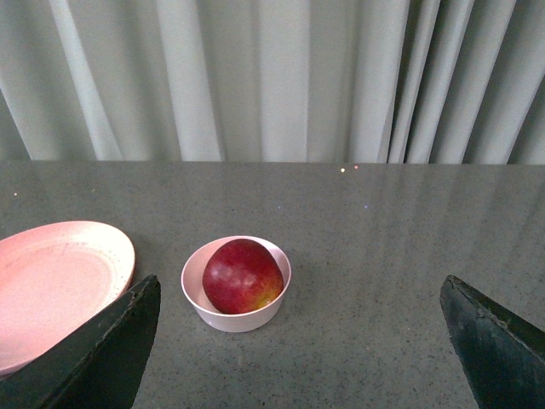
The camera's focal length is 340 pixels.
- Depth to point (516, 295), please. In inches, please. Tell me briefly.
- I'd say 16.0in.
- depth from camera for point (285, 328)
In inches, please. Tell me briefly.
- Roughly 14.5in from the viewpoint.
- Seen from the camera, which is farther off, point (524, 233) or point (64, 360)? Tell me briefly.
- Point (524, 233) is further.
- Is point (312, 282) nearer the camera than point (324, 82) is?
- yep
